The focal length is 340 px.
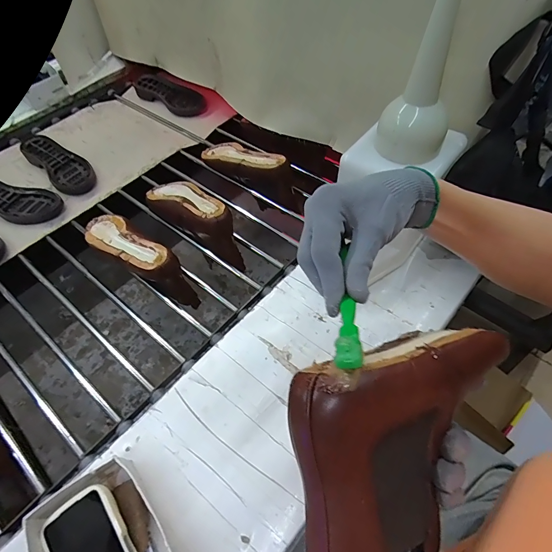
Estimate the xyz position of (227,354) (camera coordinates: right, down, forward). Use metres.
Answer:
(-0.070, 0.114, 0.496)

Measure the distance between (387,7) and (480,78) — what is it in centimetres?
18.7

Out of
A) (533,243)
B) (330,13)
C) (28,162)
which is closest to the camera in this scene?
(533,243)

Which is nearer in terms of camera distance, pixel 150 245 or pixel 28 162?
pixel 150 245

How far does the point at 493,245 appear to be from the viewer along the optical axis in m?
0.310

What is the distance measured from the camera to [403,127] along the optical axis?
0.449 m

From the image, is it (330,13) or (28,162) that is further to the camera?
(28,162)

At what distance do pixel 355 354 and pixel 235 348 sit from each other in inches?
13.25

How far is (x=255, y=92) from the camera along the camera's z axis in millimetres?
752

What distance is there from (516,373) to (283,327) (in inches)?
46.03

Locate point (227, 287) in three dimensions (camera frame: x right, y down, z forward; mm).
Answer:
(-113, 28, 800)

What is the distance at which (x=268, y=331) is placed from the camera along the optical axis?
0.516m

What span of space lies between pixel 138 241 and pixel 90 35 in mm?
801

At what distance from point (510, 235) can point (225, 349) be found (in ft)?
1.224

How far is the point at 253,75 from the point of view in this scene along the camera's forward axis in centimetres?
72.9

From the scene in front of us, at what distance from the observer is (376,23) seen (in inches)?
21.15

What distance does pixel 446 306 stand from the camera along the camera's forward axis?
0.520 meters

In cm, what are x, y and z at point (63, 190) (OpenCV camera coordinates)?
(-47.2, -19.0, 75.9)

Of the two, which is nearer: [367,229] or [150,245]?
[367,229]

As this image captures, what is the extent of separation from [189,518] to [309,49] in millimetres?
743

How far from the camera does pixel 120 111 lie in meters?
0.962

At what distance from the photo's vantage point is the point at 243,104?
79.4 cm

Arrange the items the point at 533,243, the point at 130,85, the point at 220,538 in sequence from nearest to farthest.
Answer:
the point at 533,243, the point at 220,538, the point at 130,85
